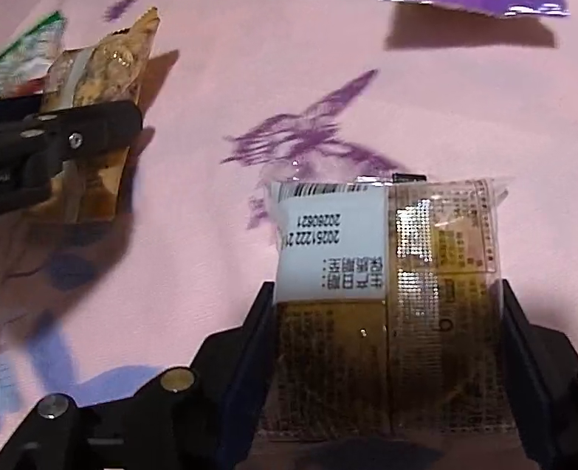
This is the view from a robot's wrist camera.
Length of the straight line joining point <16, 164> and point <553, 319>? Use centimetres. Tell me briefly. Straight line: 15.8 cm.
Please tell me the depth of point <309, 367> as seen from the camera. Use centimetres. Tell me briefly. It's 11.0 cm away.
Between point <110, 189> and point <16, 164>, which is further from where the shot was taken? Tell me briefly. Point <110, 189> sits farther back.
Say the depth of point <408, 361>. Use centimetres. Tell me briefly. Around 10.3 cm.
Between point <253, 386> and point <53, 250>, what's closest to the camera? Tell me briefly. Point <253, 386> is nearer.
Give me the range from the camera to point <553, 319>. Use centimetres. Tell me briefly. 11.3 cm, roughly.
